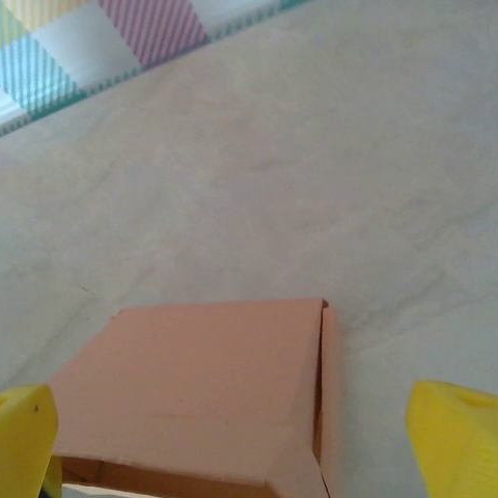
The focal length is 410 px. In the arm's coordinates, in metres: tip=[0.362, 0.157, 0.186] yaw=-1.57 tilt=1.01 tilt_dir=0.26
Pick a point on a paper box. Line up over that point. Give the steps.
Paper box: at (197, 394)
Spot straight below the gripper: (338, 443)
Gap right in the picture: about -0.052 m
Gap up in the picture: about 0.018 m
Picture right, in the arm's axes = (cos(yaw), sin(yaw)) = (cos(-1.57), sin(-1.57)) = (0.001, -1.000)
Picture up, in the arm's axes = (-sin(yaw), cos(yaw)) = (1.000, 0.001)
Move = gap right * picture right + gap up * picture up = -0.052 * (0.001, -1.000) + 0.018 * (1.000, 0.001) = (0.018, 0.052) m
Target = tip + move = (0.362, 0.157) + (0.018, 0.052) = (0.380, 0.209) m
Length of the move = sqrt(0.018^2 + 0.052^2) = 0.055 m
Lined up already (within 0.02 m)? 0.055 >= 0.02, so no
